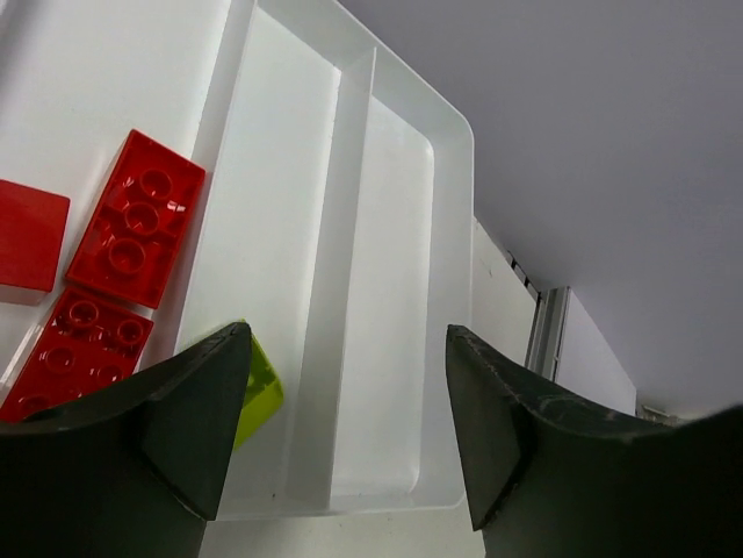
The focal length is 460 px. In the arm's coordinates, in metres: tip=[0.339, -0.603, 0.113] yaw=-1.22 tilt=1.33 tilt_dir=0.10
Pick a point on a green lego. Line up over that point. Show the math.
Green lego: pixel (257, 393)
Spot straight below the gripper: (219, 363)
Gap right in the image ≈ 0.009 m
Gap up in the image ≈ -0.014 m
Image right, in the arm's axes = (cos(yaw), sin(yaw)) = (cos(-1.22), sin(-1.22)) = (0.344, -0.939)
Image up, in the arm's axes = (-sin(yaw), cos(yaw)) = (0.939, 0.344)
Move = gap right × image right + gap up × image up = 0.009 × (0.344, -0.939) + (-0.014) × (0.939, 0.344) = (-0.010, -0.013) m
Target = tip + move = (0.339, -0.603) + (-0.010, -0.013) = (0.329, -0.616) m
Distance to move = √((-0.010)² + (-0.013)²) = 0.016 m
Lined up to begin with (within 0.02 m)? 0.016 < 0.02, so yes
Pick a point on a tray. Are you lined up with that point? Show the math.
Tray: pixel (355, 174)
Spot straight below the gripper: (219, 363)
Gap right in the image ≈ 0.054 m
Gap up in the image ≈ 0.110 m
Image right, in the arm's axes = (cos(yaw), sin(yaw)) = (cos(-1.22), sin(-1.22)) = (0.344, -0.939)
Image up, in the arm's axes = (-sin(yaw), cos(yaw)) = (0.939, 0.344)
Move = gap right × image right + gap up × image up = 0.054 × (0.344, -0.939) + 0.110 × (0.939, 0.344) = (0.122, -0.013) m
Target = tip + move = (0.339, -0.603) + (0.122, -0.013) = (0.461, -0.616) m
Distance to move = √(0.122² + (-0.013)²) = 0.123 m
Lined up (within 0.02 m)? 0.123 ≥ 0.02, so no
